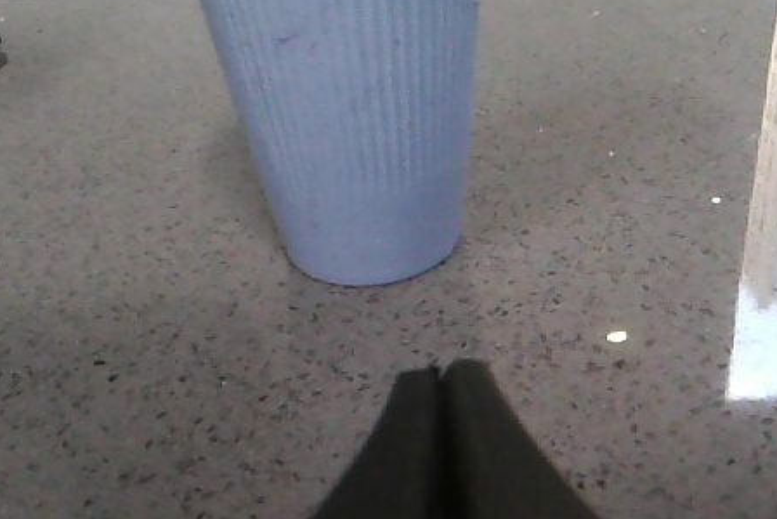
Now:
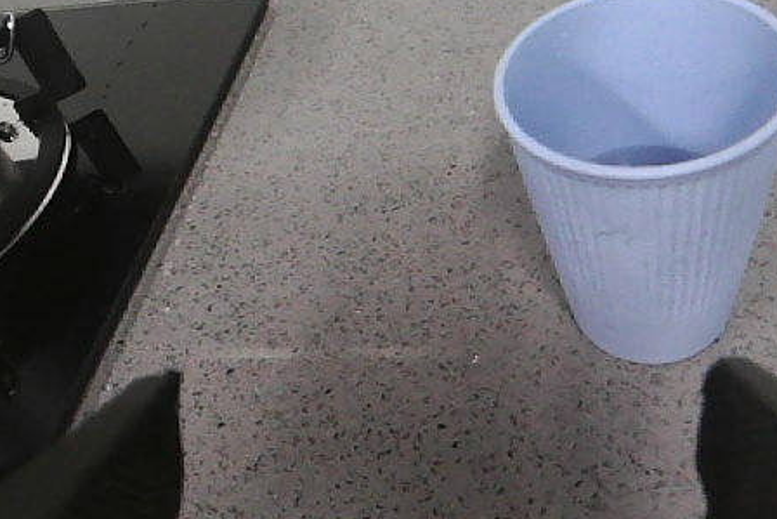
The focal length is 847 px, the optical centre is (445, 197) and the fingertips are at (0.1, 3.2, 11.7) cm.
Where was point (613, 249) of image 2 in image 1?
[297, 67]
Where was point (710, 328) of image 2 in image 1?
[429, 227]
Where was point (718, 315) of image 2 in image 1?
[437, 210]
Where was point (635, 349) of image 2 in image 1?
[347, 258]
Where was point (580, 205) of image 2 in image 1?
out of view
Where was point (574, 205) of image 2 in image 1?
[248, 1]
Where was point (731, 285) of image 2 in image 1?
[444, 157]
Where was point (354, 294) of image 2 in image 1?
[22, 255]
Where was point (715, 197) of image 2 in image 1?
out of view
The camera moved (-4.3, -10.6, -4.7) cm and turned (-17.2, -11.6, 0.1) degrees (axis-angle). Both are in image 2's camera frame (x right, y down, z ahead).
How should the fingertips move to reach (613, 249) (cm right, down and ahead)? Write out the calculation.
Match in image 1: (297, 67)
Lens distortion: small
Without the rotation = (297, 67) rotated by (17.2, 11.6, -0.1) degrees = (465, -211)
Parallax in y = -211 - 249 = -460 px
Pixels from centre = -211 - 197 = -408 px
Depth = (focal length * move down - pixels from centre * move ahead) / parallax = (847 * (-10.6) - (-408) * (-4.7)) / (-460) = (-8978.2 - 1917.6) / (-460) = -10895.8 / (-460) = 23.7 cm
Right of the camera = (x - centre x) * depth / focal length = (613 - 445) * 23.7 / 847 = 4.7 cm
Down from the camera = (y - centre y) * depth / focal length = (249 - 197) * 23.7 / 847 = 1.5 cm
From the fingertips = (right, down, depth) - fingertips = (4.7, 1.5, 23.7) - (0.1, 3.2, 11.7) = (4.6, -1.7, 12.0) cm
Between the fingers? no
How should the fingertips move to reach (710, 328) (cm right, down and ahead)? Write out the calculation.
Match in image 1: (429, 227)
Lens distortion: small
Without the rotation = (429, 227) rotated by (17.2, 11.6, -0.1) degrees = (606, -35)
Parallax in y = -35 - 328 = -363 px
Pixels from centre = -35 - 197 = -232 px
Depth = (focal length * move down - pixels from centre * move ahead) / parallax = (847 * (-10.6) - (-232) * (-4.7)) / (-363) = (-8978.2 - 1090.4) / (-363) = -10068.6 / (-363) = 27.7 cm
Right of the camera = (x - centre x) * depth / focal length = (710 - 445) * 27.7 / 847 = 8.7 cm
Down from the camera = (y - centre y) * depth / focal length = (328 - 197) * 27.7 / 847 = 4.3 cm
From the fingertips = (right, down, depth) - fingertips = (8.7, 4.3, 27.7) - (0.1, 3.2, 11.7) = (8.6, 1.1, 16.0) cm
Between the fingers? no
